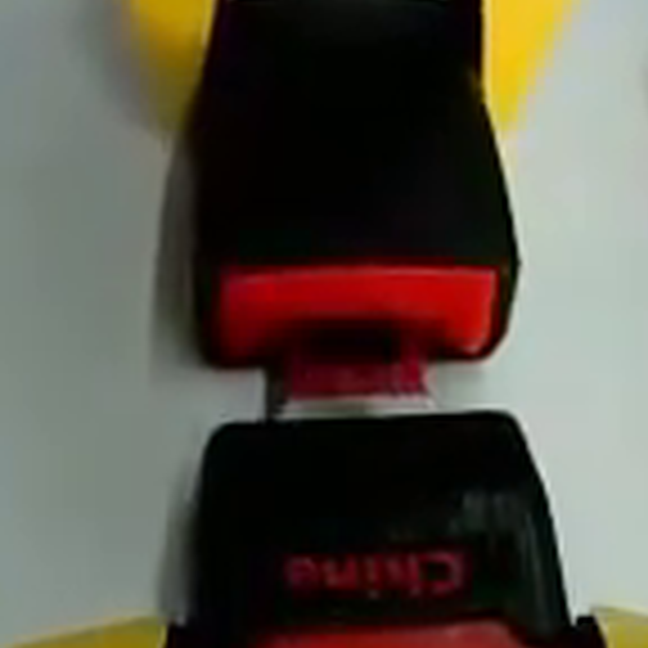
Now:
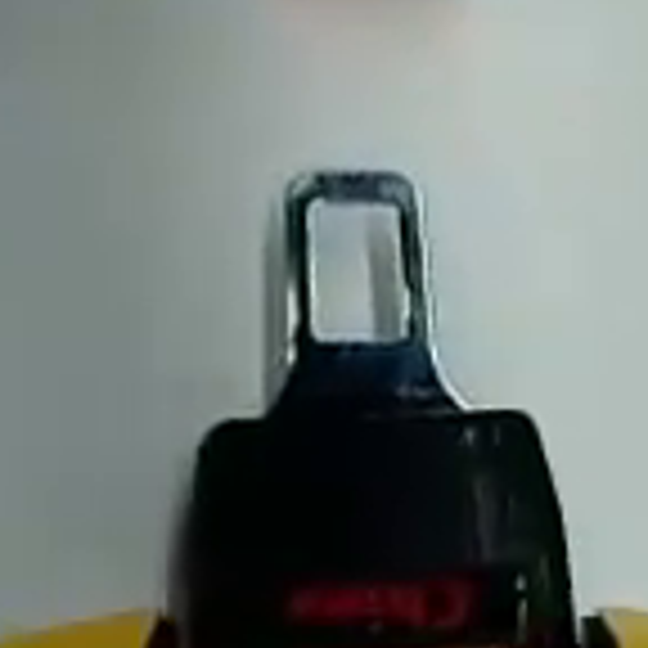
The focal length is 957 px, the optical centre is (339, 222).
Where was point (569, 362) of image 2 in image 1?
out of view
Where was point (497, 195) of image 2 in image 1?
out of view
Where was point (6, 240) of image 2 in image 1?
out of view
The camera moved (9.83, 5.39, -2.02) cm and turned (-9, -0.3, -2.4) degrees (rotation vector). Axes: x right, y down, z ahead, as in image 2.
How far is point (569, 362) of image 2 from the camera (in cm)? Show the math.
In image 1: out of view, so can't triangulate
Depth by eye ≈ 15.3 cm
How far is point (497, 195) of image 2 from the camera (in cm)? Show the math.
In image 1: out of view, so can't triangulate
Depth by eye ≈ 16.7 cm
